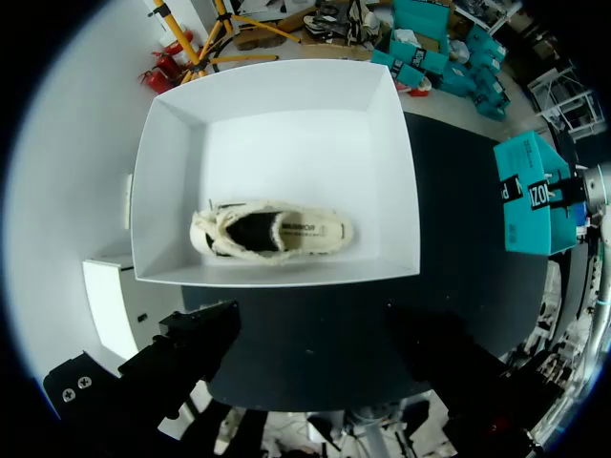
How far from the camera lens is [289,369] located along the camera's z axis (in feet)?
1.139

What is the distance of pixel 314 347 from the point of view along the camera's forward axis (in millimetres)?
347

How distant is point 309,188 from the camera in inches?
13.37

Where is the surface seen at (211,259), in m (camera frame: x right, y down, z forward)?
(-0.185, 0.045, 0.341)

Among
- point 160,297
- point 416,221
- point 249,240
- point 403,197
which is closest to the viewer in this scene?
point 416,221

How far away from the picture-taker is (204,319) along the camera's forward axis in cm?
7.4

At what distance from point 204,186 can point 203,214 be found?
3.40 inches

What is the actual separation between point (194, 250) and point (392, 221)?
0.352m

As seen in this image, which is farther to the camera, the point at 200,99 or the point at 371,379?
the point at 371,379

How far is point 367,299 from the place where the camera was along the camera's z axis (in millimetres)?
346

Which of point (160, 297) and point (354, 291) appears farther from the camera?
point (160, 297)

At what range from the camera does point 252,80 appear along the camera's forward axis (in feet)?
0.767

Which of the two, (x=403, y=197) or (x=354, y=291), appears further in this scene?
(x=354, y=291)

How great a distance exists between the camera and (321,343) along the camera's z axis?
347mm

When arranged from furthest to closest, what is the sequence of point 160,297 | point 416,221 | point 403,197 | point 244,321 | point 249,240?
point 160,297, point 244,321, point 249,240, point 403,197, point 416,221

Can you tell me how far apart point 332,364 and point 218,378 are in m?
0.272

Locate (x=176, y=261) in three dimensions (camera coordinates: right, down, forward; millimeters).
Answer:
(-251, 51, 312)

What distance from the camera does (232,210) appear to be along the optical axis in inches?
10.17

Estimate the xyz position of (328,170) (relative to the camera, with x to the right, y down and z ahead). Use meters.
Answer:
(0.031, -0.112, 0.339)

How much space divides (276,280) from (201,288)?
0.715 feet

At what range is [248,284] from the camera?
0.206 meters

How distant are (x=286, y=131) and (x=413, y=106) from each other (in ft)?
3.901

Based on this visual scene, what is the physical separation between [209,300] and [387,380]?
42.5 cm
